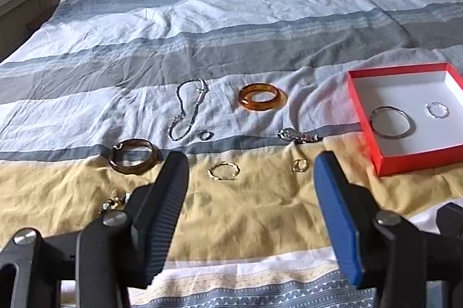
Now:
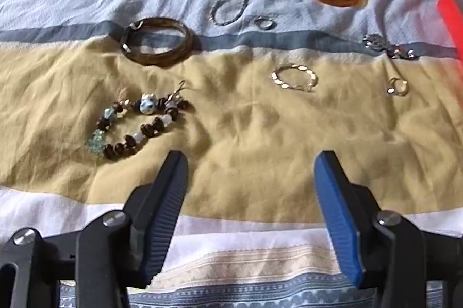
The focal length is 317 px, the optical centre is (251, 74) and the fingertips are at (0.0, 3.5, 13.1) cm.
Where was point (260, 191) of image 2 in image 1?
[197, 243]
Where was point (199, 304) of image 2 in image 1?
out of view
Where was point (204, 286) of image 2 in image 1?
[163, 297]
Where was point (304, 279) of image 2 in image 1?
[217, 290]
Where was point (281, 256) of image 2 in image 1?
[204, 278]
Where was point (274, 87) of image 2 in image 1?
[208, 180]
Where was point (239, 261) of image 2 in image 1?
[182, 283]
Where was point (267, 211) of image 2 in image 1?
[202, 254]
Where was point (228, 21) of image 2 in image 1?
[180, 136]
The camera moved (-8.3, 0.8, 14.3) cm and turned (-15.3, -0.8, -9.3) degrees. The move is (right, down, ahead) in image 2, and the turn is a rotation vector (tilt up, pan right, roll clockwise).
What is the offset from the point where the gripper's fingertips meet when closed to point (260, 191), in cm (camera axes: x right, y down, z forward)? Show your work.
Match in image 1: (197, 243)
Lens distortion: too large to triangulate
Depth by eye ~ 20.2 cm
Right of the camera ~ 0.6 cm
Down from the camera ~ 7.9 cm
From the fingertips = (right, down, depth) - fingertips = (0.6, 7.9, 20.2) - (0.0, 3.5, 13.1) = (0.6, 4.4, 7.1) cm
Between the fingers? no
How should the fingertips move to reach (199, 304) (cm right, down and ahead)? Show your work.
Match in image 1: out of view, so can't triangulate
Depth by eye ~ 13.4 cm
Right of the camera ~ -2.8 cm
Down from the camera ~ 12.2 cm
From the fingertips = (right, down, depth) - fingertips = (-2.8, 12.2, 13.4) - (0.0, 3.5, 13.1) = (-2.8, 8.7, 0.3) cm
Between the fingers? no
